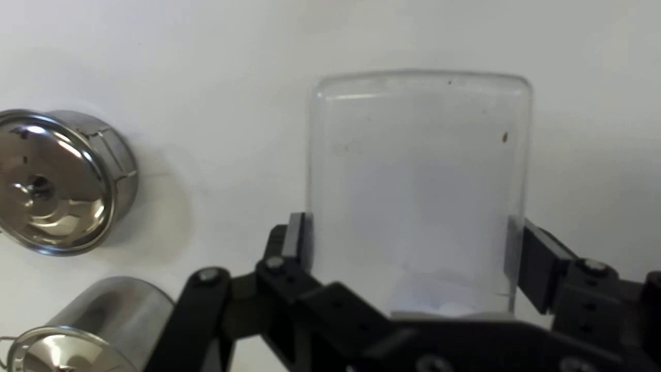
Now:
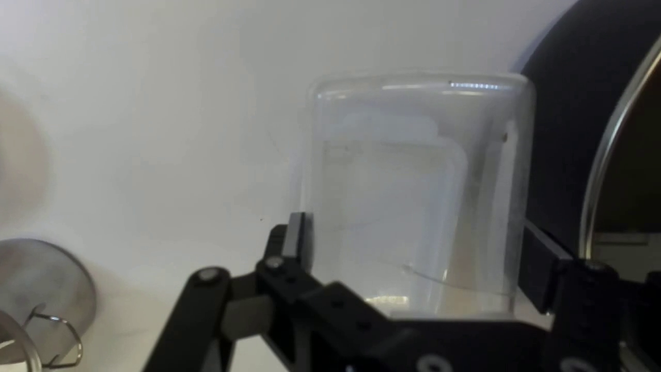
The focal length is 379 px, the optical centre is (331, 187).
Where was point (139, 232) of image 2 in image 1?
hidden
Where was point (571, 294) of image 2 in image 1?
on the gripper
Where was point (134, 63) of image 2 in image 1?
[285, 192]
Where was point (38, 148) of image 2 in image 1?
[182, 223]
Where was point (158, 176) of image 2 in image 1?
hidden
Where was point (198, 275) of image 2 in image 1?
on the gripper
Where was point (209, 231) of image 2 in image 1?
hidden
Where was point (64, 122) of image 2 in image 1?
[211, 213]
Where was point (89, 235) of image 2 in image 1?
hidden
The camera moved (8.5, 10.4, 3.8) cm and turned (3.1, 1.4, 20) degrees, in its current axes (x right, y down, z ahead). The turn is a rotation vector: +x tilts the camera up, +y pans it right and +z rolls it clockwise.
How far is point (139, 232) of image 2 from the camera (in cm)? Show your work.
Same point in image 1: hidden, so can't triangulate
Estimated depth ≈ 25.7 cm
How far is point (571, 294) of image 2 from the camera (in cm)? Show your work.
Same point in image 1: it moves with the camera, so can't triangulate
Estimated depth ≈ 9.9 cm
